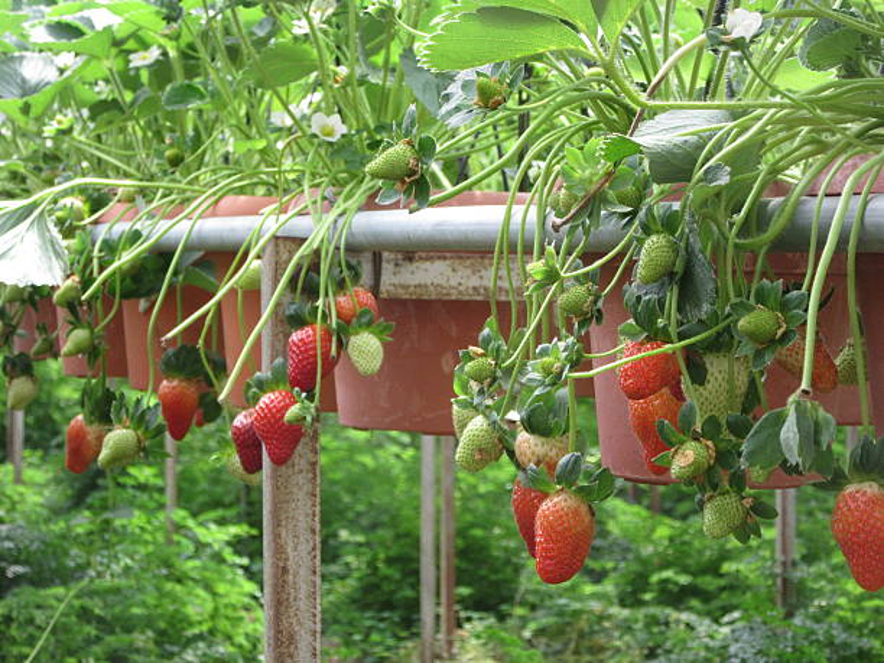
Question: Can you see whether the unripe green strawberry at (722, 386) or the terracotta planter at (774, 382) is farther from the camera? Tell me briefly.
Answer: The terracotta planter sits farther back.

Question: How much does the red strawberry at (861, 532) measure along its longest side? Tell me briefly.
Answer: I'd say 4.2 centimeters.

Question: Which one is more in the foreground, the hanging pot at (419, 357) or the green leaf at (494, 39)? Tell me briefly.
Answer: The green leaf is nearer the lens.

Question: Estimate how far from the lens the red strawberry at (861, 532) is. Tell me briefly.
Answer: About 74.5 centimeters.

